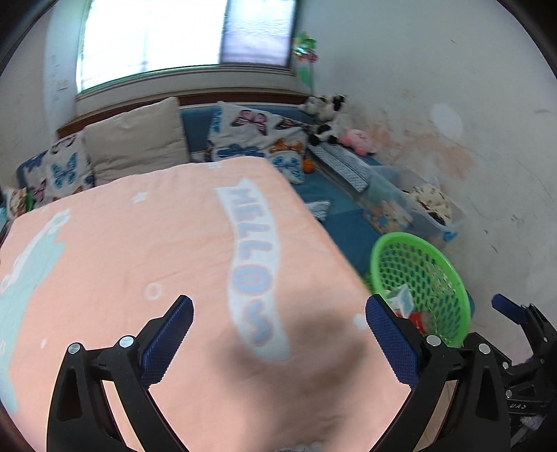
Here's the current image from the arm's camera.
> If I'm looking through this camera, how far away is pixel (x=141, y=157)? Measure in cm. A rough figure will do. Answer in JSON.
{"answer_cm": 90}
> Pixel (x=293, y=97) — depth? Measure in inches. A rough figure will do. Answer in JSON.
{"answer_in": 56}
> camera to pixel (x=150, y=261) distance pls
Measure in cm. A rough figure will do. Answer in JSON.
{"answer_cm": 29}
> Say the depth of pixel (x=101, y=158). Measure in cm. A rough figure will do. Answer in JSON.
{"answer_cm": 81}
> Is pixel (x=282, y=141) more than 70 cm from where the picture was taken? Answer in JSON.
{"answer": true}
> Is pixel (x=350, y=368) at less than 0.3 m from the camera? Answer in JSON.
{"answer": true}
